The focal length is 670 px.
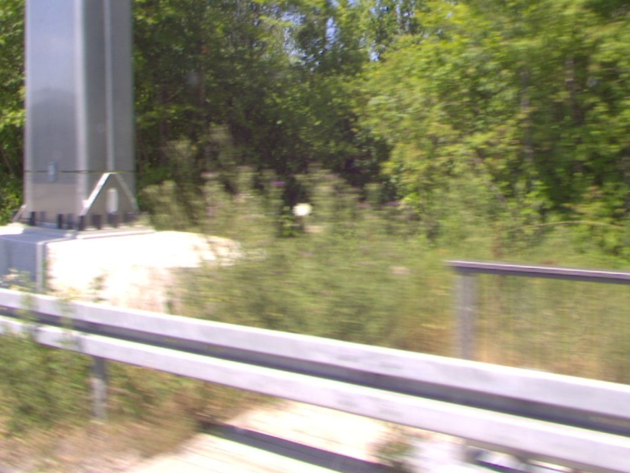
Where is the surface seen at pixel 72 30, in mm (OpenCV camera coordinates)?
(-2662, -2181, 7291)

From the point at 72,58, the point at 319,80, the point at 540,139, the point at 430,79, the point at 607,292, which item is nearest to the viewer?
the point at 607,292

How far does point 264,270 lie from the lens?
15.1 feet

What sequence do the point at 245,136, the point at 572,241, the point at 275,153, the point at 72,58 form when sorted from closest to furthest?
1. the point at 572,241
2. the point at 72,58
3. the point at 245,136
4. the point at 275,153

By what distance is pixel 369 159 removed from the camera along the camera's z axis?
1241 cm

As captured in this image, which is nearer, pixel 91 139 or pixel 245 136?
pixel 91 139

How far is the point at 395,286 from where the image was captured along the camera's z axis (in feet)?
15.6

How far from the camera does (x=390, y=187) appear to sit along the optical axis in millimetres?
12378

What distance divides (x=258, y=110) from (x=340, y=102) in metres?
1.84

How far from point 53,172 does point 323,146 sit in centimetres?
552

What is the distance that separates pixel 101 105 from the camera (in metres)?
7.46

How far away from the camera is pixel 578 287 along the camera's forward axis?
554 cm

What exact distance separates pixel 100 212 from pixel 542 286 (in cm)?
472

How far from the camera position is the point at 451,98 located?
450 inches

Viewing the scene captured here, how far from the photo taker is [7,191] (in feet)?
41.5

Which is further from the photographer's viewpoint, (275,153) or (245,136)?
(275,153)

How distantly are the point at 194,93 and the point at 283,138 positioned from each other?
7.47 feet

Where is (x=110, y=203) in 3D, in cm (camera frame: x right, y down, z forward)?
(-230, -36, 761)

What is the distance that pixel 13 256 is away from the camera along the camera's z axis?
294 inches

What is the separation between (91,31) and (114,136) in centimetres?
113

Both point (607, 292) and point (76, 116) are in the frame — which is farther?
point (76, 116)

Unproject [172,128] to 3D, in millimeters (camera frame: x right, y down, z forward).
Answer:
(-2689, -1971, 12620)

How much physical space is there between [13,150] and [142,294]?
27.2 feet
